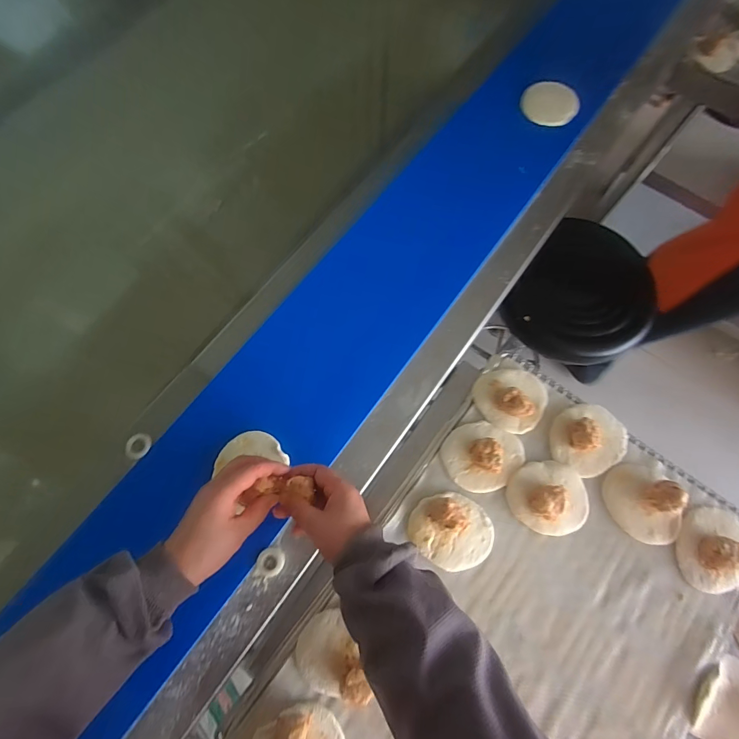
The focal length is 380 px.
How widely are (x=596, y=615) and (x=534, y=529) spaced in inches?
4.64

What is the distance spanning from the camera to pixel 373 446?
1.621 ft

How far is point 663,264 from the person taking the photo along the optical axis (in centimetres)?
85.4

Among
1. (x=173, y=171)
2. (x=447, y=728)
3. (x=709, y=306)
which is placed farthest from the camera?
(x=173, y=171)

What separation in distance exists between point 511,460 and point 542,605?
17.3 centimetres

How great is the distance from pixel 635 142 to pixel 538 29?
2.848 ft

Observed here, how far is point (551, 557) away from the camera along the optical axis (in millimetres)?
476

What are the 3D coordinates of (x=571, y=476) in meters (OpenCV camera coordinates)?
(0.263, 0.140, 0.495)

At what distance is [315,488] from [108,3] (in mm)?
1911

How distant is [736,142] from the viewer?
4.205ft

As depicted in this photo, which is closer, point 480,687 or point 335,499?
point 480,687

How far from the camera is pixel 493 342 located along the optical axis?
1297mm

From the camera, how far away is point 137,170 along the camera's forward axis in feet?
5.46

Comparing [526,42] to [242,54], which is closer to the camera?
[526,42]

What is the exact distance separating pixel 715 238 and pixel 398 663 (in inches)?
35.64

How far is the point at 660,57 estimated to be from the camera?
2.280ft

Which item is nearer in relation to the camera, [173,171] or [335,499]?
[335,499]

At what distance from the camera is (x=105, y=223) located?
179.9 centimetres

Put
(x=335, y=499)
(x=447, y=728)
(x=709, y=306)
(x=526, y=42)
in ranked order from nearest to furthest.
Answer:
1. (x=447, y=728)
2. (x=335, y=499)
3. (x=526, y=42)
4. (x=709, y=306)

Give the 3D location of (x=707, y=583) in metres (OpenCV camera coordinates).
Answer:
(0.408, 0.258, 0.457)

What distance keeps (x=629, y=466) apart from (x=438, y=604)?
34.2 cm

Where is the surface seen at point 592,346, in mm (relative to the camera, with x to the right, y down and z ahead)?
(437, -45, 745)

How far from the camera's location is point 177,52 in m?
1.42
